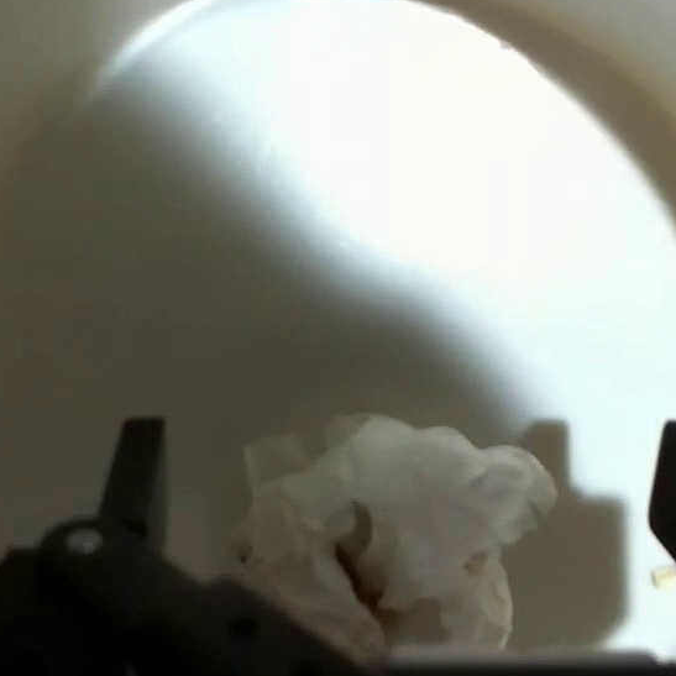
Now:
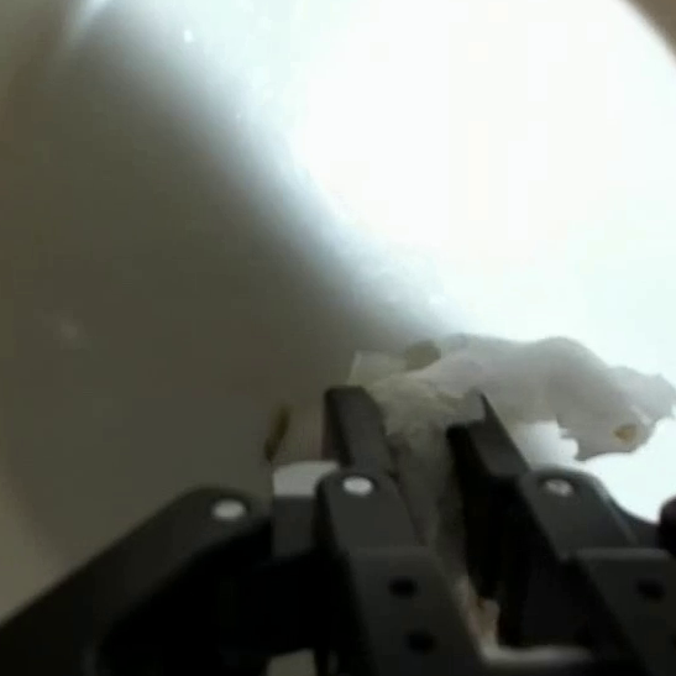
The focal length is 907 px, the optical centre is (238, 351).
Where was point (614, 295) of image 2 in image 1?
[578, 401]
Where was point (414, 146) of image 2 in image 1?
[385, 257]
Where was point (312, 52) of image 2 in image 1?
[286, 166]
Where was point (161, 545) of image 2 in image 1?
on the gripper
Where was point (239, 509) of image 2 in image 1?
on the gripper
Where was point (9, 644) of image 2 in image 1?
on the gripper
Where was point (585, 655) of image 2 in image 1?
on the gripper
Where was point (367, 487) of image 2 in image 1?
on the gripper
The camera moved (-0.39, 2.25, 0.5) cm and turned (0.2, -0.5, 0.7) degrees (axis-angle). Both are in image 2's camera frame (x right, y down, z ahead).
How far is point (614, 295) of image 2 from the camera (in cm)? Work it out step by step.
In image 1: (578, 401)
Lens distortion: small
With the camera's turn undone = (578, 401) rotated by (-0.2, 0.5, -0.7) degrees = (588, 400)
Parallax in y = 400 - 295 = 105 px
Pixels from centre = 400 - 351 = 49 px
Depth = (focal length * move down - pixels from centre * move ahead) / parallax = (907 * 2.25 - 49 * 0.5) / 105 = (2040.75 - 24.5) / 105 = 2016.25 / 105 = 19.2 cm
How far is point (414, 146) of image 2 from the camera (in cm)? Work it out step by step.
In image 1: (385, 257)
Lens distortion: small
With the camera's turn undone = (385, 257) rotated by (-0.2, 0.5, -0.7) degrees = (392, 258)
Parallax in y = 258 - 146 = 112 px
Pixels from centre = 258 - 351 = -93 px
Depth = (focal length * move down - pixels from centre * move ahead) / parallax = (907 * 2.25 - (-93) * 0.5) / 112 = (2040.75 - (-46.5)) / 112 = 2087.25 / 112 = 18.6 cm
